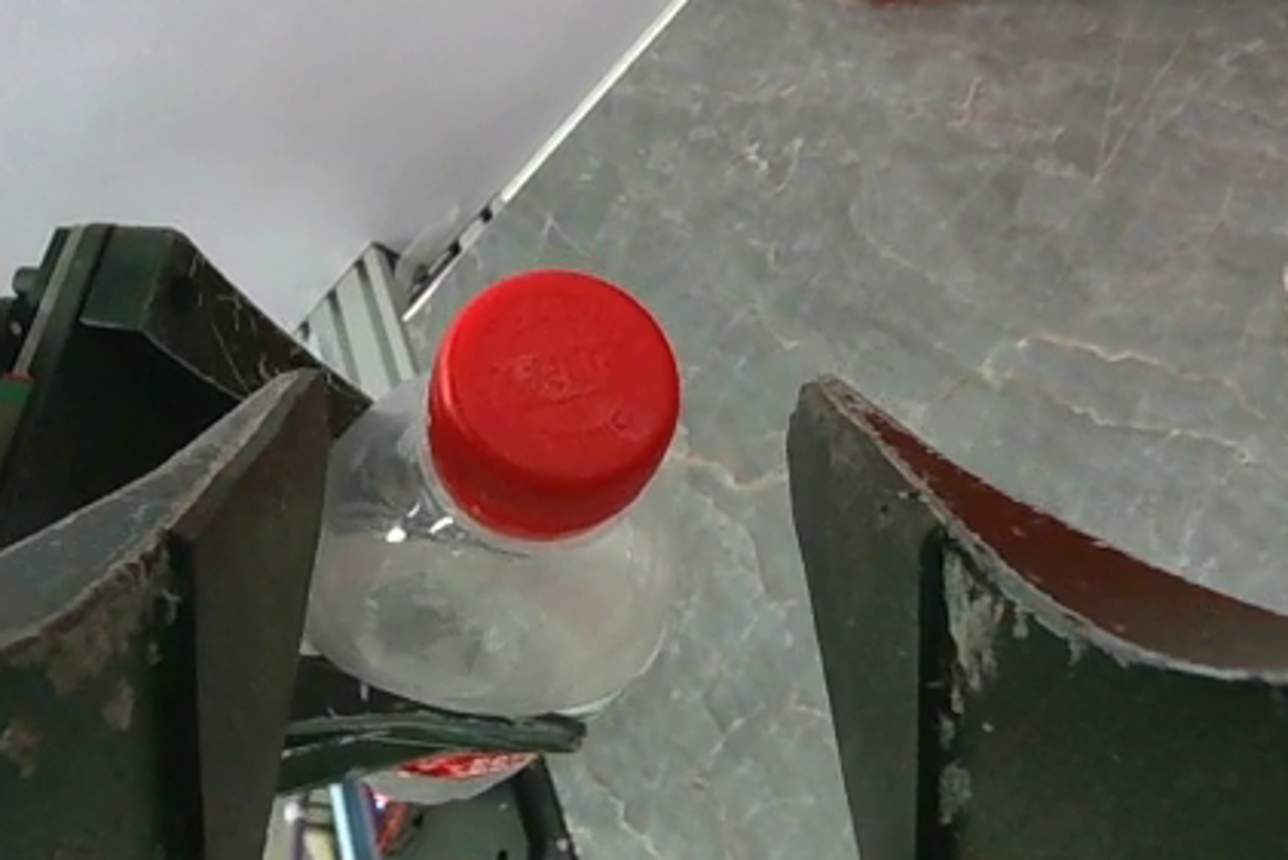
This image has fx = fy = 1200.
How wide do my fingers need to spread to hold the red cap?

My estimate is 31 millimetres.

